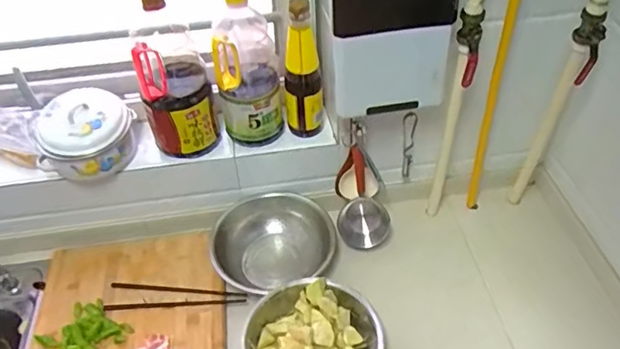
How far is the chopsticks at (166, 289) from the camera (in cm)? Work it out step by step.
Opposite edges: (104, 307), (246, 295)
Real size ~ 25.5 cm
Size in the image = sqrt((246 - 104)**2 + (307 - 295)**2) = 143 px
Focal length ~ 530 px
Depth = focal length * real size / size in the image = 530 * 25.5 / 143 = 94.5 cm
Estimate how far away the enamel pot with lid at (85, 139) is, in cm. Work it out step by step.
Opposite edges: (33, 134), (134, 134)
Real size ~ 18.0 cm
Size in the image = 134 - 33 = 101 px
Depth = focal length * real size / size in the image = 530 * 18.0 / 101 = 94.5 cm
